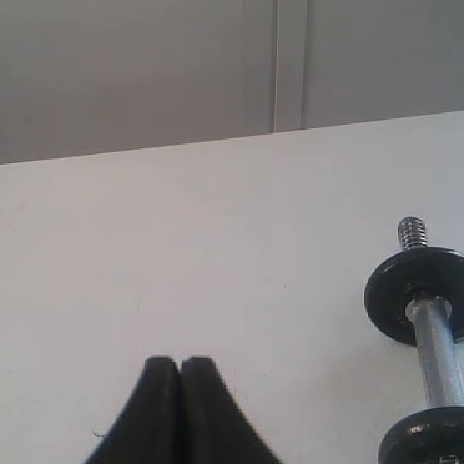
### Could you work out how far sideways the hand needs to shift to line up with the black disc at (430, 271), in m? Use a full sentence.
To be in line with the black disc at (430, 271), the fingertips should slide 0.194 m to the right.

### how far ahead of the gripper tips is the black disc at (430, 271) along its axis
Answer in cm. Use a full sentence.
In the pointing direction, the distance still to close between the jaws and the black disc at (430, 271) is 32.5 cm.

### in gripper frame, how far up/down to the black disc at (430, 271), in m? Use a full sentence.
The gripper's vertical error to the black disc at (430, 271), expressed in its own frame, is 0.114 m down.

